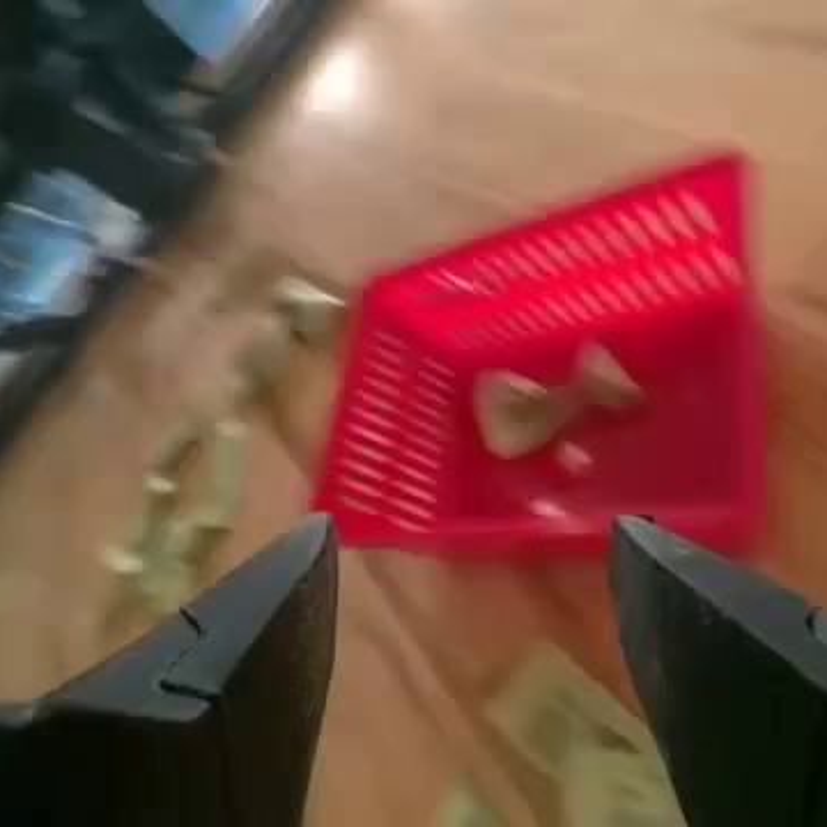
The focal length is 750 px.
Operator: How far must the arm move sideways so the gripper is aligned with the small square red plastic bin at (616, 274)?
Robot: Around 6.0 cm to the right.
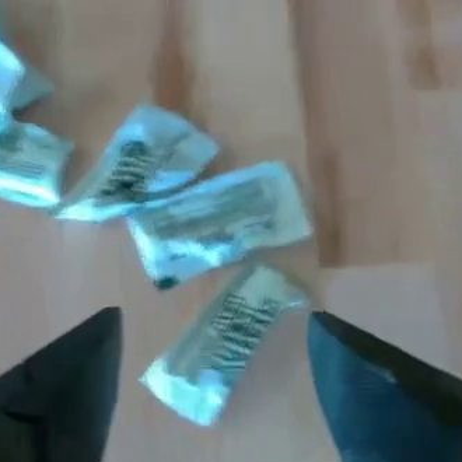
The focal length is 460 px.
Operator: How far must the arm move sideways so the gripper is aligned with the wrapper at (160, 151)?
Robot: Around 1.8 cm to the left.
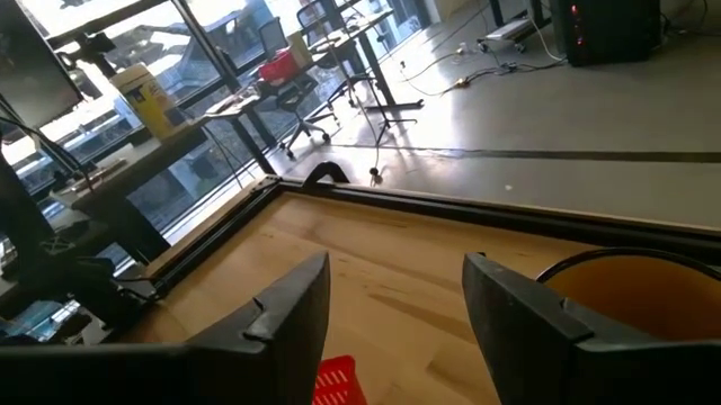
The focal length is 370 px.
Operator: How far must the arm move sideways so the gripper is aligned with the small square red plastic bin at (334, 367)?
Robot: Around 3.8 cm to the left.
